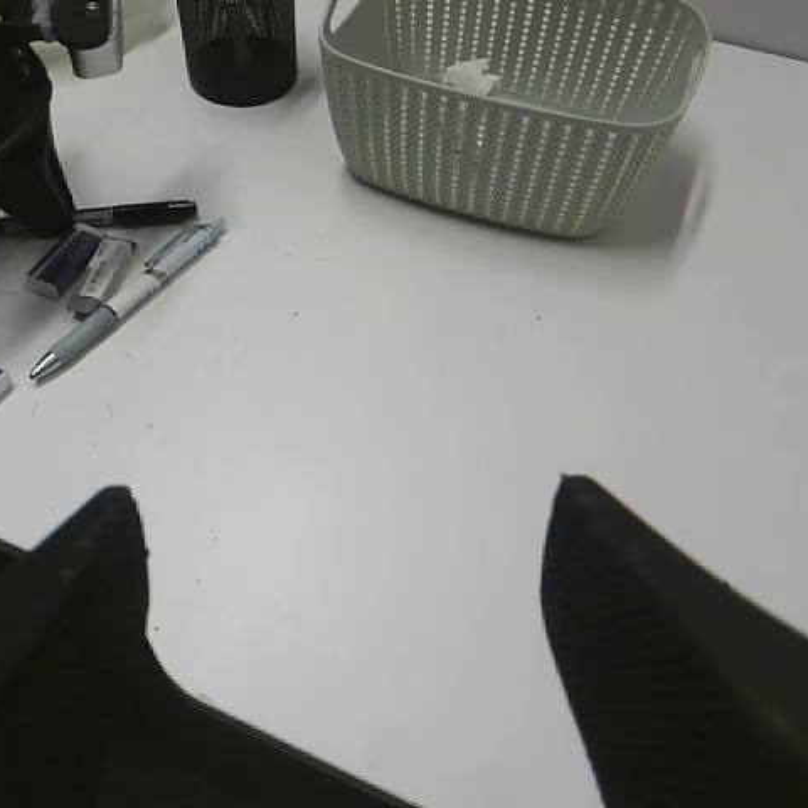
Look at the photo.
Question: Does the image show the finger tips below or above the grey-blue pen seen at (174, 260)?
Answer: below

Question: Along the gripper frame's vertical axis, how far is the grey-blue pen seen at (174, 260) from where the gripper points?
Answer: 6.0 cm down

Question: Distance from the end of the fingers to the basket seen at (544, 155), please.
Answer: 35.5 cm

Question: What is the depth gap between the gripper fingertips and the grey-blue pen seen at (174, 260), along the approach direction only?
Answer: 34.6 cm

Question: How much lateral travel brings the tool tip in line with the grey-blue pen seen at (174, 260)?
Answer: 9.2 cm left

